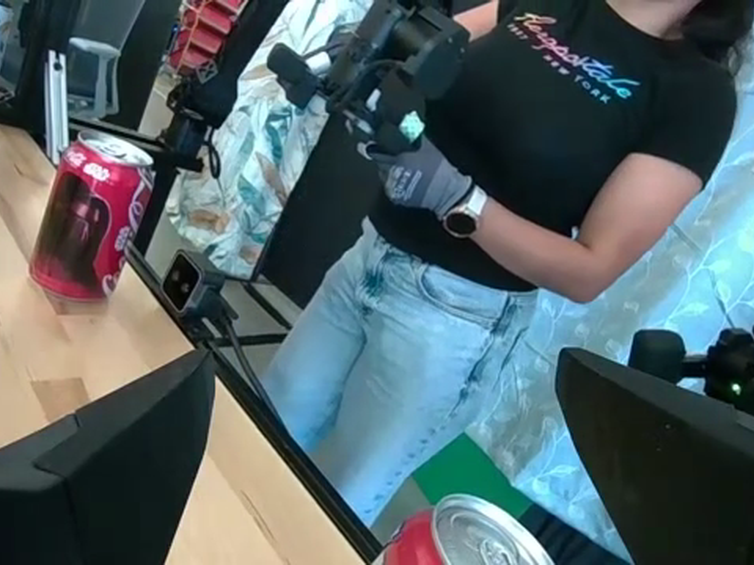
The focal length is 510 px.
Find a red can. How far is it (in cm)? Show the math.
Position in the image: (101, 190)
Edge pixels: (65, 298), (118, 138)
Span in the image = √((118 - 65)² + (298 - 138)²) = 169 px
Physical span ≈ 13.1 cm
Distance from the camera = focal length · physical span / span in the image = 510 · 13.1 / 169 = 39.5 cm
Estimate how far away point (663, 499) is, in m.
0.077
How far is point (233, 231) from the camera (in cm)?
240.9
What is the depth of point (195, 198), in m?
2.369
